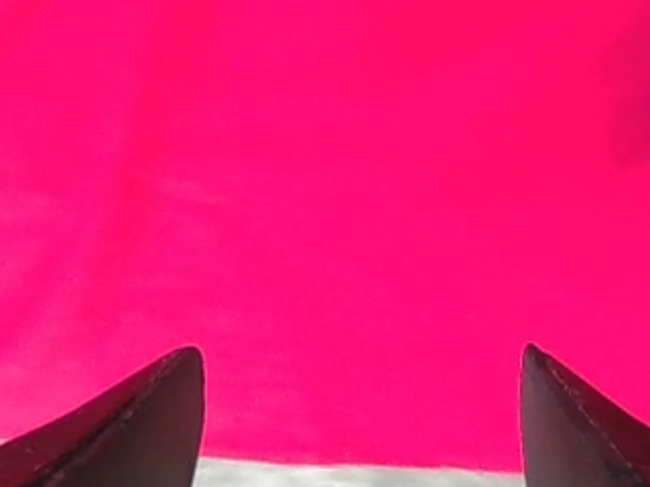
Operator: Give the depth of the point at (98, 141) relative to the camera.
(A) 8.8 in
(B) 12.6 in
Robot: (A)
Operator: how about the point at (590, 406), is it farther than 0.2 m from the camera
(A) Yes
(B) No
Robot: (B)
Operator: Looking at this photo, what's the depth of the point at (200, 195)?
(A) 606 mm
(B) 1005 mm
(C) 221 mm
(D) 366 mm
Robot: (C)
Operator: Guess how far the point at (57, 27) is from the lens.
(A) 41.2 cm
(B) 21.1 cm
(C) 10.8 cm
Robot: (B)
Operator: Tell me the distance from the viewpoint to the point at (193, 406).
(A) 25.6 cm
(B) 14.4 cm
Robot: (B)
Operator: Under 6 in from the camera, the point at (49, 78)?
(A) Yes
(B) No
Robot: (B)
